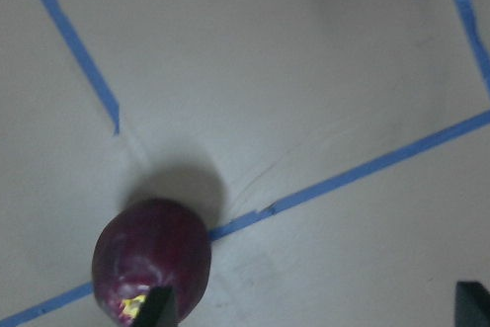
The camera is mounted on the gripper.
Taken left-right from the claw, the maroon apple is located 8.6 cm left.
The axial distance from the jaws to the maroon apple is 11.3 cm.
